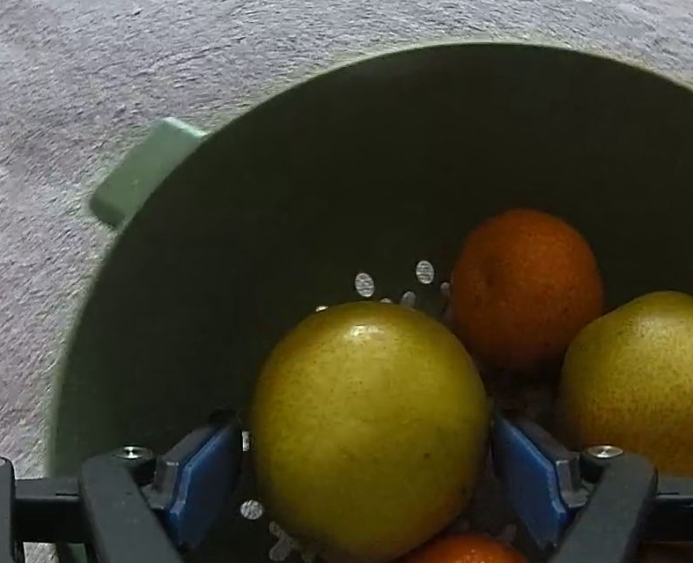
Looking from the camera, how much further away is pixel column 468, row 174 than pixel column 450, row 485? Give it in cm. Digits only. Answer: 5.0
Quick one: depth of pixel column 454, row 560? Give it in cm. Digits only. Answer: 13.6
I'd like to know which is nearer the camera: pixel column 478, row 447 or pixel column 73, row 530. Answer: pixel column 73, row 530
What's the depth of pixel column 160, row 184 in this frame? Give it in cm. Digits only. Answer: 14.9
